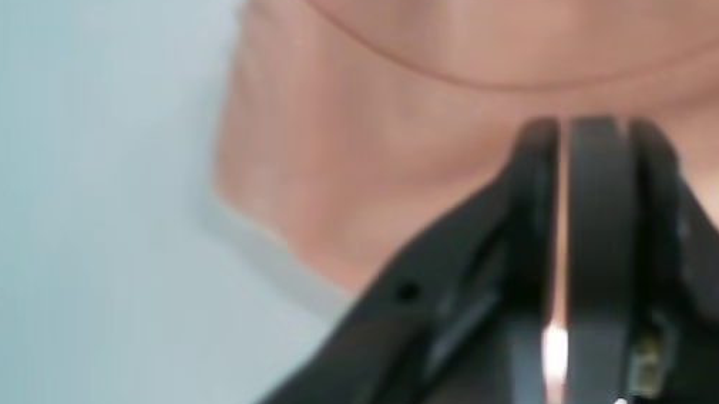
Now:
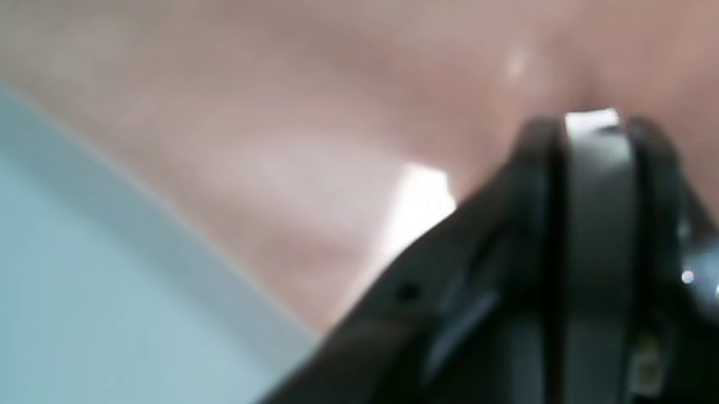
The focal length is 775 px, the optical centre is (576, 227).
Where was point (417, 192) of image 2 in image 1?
hidden
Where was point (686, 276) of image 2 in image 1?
on the gripper
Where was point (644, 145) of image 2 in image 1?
on the gripper
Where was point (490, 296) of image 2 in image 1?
on the gripper
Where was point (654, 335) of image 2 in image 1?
on the gripper
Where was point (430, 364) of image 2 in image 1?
on the gripper
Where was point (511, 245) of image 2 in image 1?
on the gripper
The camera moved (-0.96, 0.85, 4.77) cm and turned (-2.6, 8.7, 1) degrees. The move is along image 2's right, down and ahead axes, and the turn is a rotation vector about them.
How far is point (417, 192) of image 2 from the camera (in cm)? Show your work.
Same point in image 1: hidden, so can't triangulate
Estimated depth: about 12.1 cm
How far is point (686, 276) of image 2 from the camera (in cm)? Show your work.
Same point in image 1: it moves with the camera, so can't triangulate
Estimated depth: about 8.7 cm
